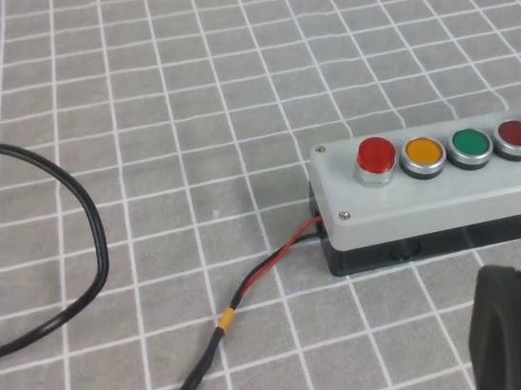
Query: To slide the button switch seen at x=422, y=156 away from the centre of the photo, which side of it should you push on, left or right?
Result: left
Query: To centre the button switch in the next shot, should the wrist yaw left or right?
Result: right
